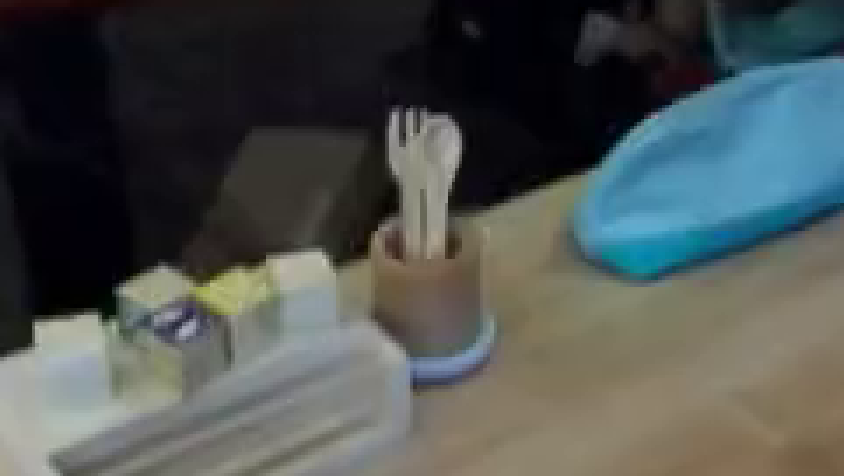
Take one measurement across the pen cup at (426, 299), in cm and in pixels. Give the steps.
Real size ≈ 5.8 cm
Opposite edges: (372, 307), (479, 293)
Apparent size = √((479 − 372)² + (307 − 293)²) = 108 px
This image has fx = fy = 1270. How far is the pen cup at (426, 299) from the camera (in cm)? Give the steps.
Depth = focal length × real size / apparent size = 1270 × 5.8 / 108 = 68.2 cm
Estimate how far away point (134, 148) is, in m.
2.61
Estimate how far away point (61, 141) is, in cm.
162.8
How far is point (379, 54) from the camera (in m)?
3.00
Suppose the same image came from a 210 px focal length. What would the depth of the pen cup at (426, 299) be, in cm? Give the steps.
Depth = focal length × real size / apparent size = 210 × 5.8 / 108 = 11.3 cm
